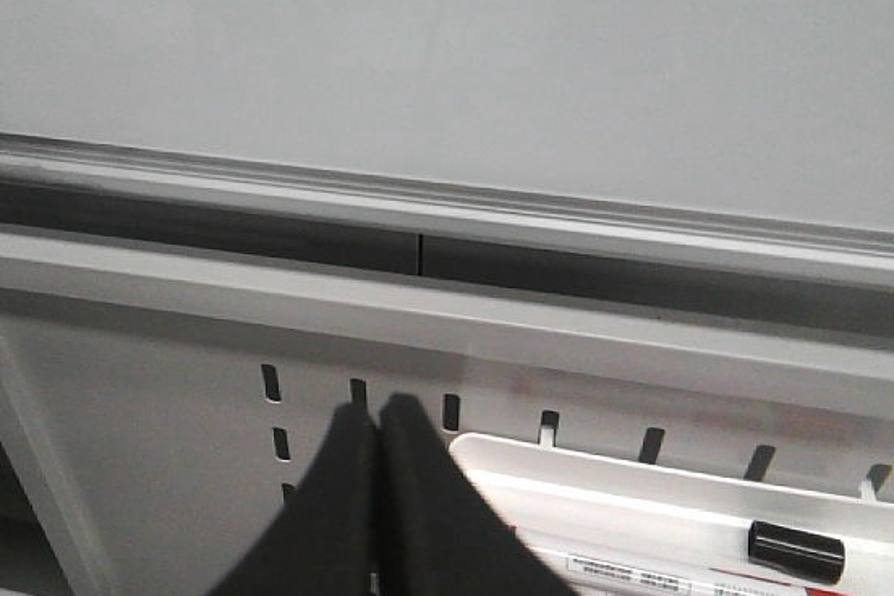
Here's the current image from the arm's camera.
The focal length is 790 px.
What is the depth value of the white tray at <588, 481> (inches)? Somewhere near 13.6 in.
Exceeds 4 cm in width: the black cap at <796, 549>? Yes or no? no
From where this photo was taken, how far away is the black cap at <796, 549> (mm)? Looks like 316 mm.
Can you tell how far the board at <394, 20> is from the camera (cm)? 24.3 cm, roughly.
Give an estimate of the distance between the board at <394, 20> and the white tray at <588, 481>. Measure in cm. Somewhere around 21.8 cm.
